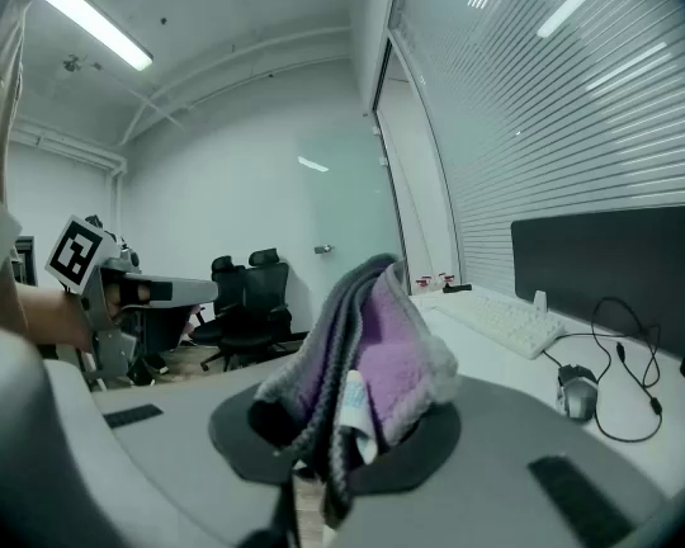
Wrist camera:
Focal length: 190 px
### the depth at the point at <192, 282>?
The camera is 15.6 centimetres from the point at <192, 282>.

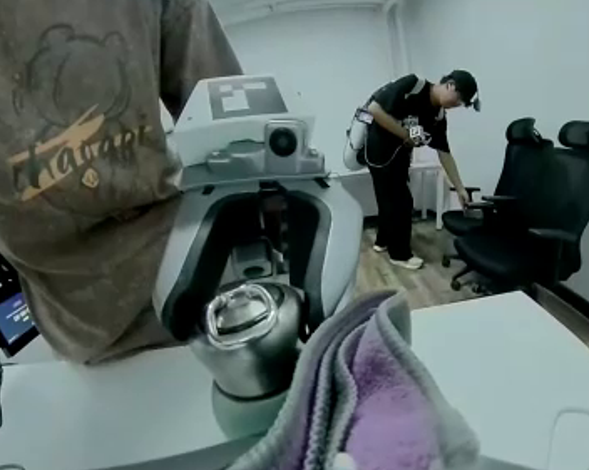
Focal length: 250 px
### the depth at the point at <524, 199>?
The camera is 122.6 centimetres from the point at <524, 199>.

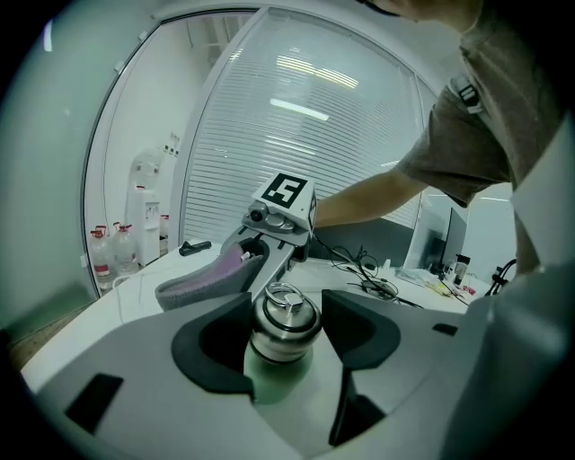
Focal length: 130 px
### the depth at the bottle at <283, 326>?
The camera is 7.5 centimetres from the bottle at <283, 326>.

